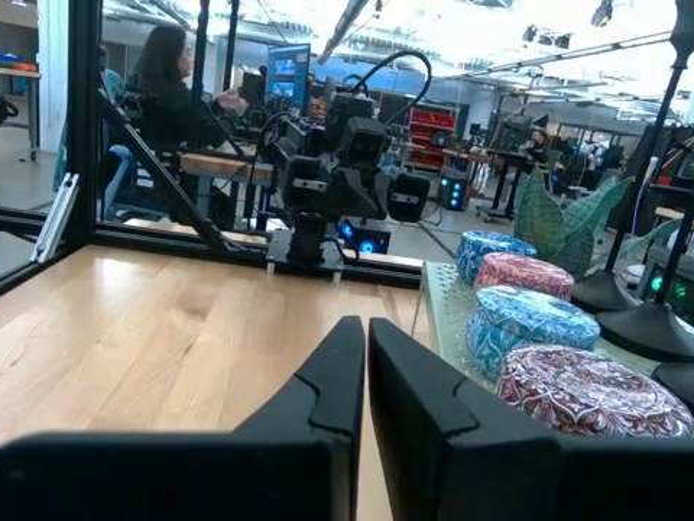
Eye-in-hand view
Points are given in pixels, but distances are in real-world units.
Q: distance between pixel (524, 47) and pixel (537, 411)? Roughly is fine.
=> 5840 millimeters
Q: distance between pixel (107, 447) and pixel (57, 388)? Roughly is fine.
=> 422 millimeters
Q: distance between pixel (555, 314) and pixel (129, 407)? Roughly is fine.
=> 327 millimeters
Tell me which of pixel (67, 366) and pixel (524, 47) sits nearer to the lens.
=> pixel (67, 366)
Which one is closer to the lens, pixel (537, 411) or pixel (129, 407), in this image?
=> pixel (537, 411)
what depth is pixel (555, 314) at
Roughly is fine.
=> 236 millimeters
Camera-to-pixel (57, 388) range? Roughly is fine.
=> 379 millimeters
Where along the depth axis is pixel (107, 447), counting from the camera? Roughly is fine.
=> 34 millimeters
